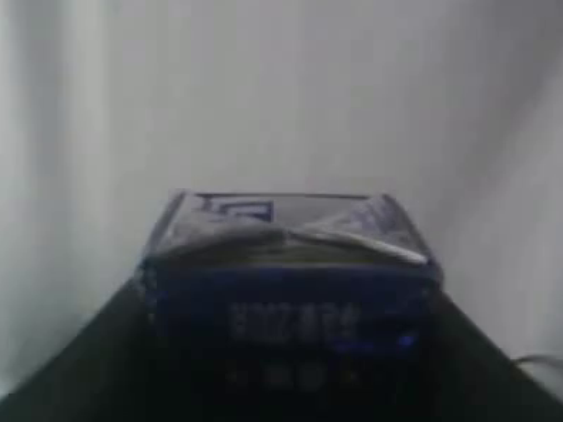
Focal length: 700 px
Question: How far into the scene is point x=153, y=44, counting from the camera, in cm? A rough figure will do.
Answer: Seen from the camera, point x=153, y=44 lies at a depth of 84 centimeters.

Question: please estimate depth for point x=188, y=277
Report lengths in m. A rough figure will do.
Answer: The depth of point x=188, y=277 is 0.10 meters.

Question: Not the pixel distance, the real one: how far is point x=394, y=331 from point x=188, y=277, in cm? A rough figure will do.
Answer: The actual distance between point x=394, y=331 and point x=188, y=277 is close to 3 centimeters.

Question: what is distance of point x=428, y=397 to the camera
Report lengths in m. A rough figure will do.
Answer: From the viewpoint of this photo, point x=428, y=397 is 0.08 meters away.

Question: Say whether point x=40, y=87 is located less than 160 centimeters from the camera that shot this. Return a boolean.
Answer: True

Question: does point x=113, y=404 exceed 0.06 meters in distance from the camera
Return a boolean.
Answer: True

